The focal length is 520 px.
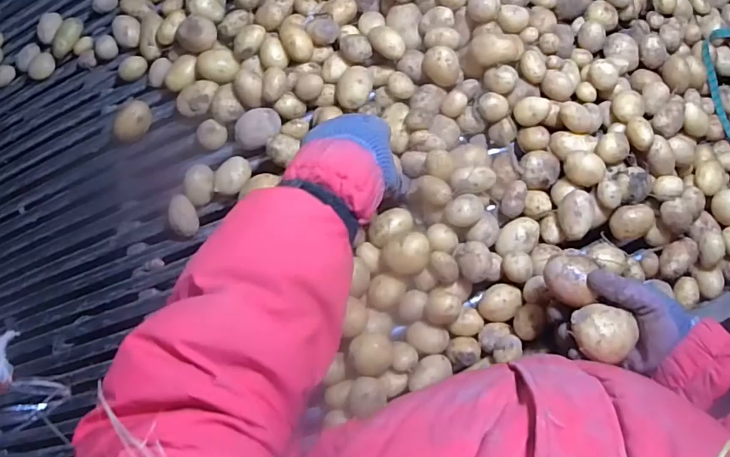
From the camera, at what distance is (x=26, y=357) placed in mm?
617

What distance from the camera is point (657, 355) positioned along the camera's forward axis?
0.41m

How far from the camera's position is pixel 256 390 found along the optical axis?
30.8cm

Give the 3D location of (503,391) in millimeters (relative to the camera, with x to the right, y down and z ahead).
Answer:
(81, 95, 286)

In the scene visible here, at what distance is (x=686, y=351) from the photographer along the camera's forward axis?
0.39m

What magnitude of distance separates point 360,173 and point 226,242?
0.405 ft

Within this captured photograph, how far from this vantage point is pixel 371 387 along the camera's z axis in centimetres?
51.0

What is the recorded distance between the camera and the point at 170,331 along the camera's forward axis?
303mm

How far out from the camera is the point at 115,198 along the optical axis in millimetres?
643

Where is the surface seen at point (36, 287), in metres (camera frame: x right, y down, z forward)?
(-0.470, 0.090, 0.639)

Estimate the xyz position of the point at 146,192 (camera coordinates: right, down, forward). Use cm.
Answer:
(-28.4, -4.6, 63.9)

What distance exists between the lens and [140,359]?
0.947 ft

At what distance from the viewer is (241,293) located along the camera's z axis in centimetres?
33.0
